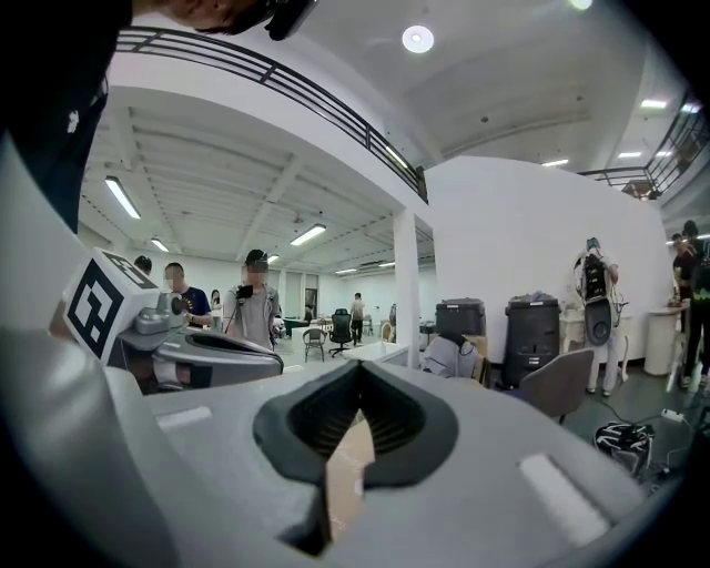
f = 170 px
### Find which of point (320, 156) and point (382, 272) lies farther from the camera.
point (382, 272)

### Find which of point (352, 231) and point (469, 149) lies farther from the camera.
point (469, 149)

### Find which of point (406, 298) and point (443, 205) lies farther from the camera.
point (443, 205)

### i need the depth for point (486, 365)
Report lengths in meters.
about 0.97 m

